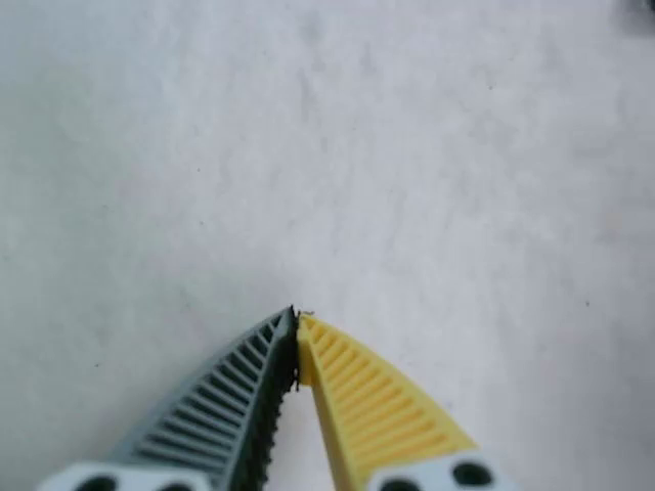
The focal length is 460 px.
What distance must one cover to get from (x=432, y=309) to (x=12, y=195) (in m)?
0.144

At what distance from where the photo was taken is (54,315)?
14.8cm

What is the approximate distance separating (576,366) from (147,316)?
13.4 cm

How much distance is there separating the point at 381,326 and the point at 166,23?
0.131m

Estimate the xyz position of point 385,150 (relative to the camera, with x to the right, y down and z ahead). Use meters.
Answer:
(0.019, -0.033, 0.155)

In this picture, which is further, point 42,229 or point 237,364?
point 42,229

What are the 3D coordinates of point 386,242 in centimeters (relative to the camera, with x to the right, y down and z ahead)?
(1.9, -0.2, 15.0)

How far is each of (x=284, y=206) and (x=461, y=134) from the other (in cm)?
6.4

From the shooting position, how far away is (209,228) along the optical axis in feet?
0.498

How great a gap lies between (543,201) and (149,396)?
13.9 centimetres

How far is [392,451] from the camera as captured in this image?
83mm

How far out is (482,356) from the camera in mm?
143

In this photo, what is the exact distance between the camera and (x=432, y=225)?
0.150 metres

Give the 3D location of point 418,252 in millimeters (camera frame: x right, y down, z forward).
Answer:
(29, 1, 149)

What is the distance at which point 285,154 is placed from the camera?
0.512 feet

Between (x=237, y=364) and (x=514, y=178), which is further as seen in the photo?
(x=514, y=178)

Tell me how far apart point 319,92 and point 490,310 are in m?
0.092

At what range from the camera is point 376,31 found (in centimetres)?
16.4

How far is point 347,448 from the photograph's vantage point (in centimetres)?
8.5

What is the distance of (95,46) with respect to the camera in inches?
6.49
